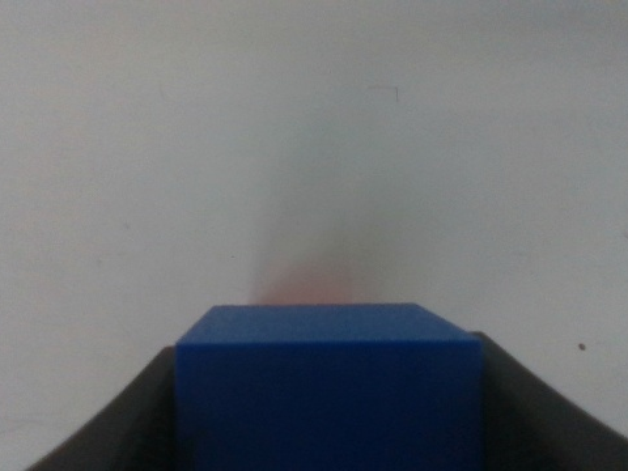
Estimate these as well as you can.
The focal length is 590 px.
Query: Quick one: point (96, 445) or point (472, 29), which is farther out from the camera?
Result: Farther: point (472, 29)
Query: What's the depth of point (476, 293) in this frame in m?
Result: The camera is 0.281m from point (476, 293).
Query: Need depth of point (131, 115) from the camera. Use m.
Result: It's roughly 0.283m from the lens.
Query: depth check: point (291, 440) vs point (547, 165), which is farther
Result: My answer is point (547, 165).
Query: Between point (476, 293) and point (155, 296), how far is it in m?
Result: Around 0.150m, point to point.
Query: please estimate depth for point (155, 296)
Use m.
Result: Around 0.271m.
